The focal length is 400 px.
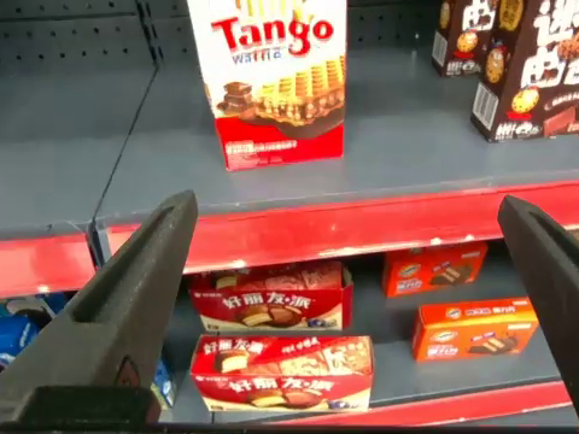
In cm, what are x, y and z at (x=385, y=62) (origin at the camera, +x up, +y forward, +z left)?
(18.9, 46.6, -11.7)

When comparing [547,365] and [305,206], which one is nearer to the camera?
[305,206]

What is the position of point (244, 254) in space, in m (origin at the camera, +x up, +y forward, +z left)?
(-0.029, 0.293, 0.033)

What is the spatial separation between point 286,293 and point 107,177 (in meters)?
0.33

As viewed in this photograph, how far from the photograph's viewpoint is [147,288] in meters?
0.09

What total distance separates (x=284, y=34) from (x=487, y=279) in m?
0.59

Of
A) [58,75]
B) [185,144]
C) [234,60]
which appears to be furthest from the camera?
[58,75]

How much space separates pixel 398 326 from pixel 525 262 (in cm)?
56.5

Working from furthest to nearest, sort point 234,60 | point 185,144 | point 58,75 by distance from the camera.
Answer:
point 58,75, point 185,144, point 234,60

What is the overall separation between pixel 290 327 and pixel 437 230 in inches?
15.81

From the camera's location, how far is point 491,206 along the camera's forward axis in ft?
0.94

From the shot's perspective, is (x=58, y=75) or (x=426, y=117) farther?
(x=58, y=75)

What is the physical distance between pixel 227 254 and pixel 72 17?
367mm

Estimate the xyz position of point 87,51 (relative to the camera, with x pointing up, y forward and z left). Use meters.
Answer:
(0.197, 0.482, 0.239)

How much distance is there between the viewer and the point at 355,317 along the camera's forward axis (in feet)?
2.14

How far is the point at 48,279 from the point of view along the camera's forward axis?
0.30 m

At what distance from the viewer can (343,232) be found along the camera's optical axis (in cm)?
29.2

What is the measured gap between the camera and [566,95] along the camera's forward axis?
0.29 meters

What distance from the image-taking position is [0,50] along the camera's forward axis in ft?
1.57

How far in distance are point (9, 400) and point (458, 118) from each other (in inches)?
14.75

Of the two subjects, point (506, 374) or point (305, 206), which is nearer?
point (305, 206)

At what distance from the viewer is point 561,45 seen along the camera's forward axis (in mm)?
268

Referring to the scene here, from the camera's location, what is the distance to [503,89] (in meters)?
0.29
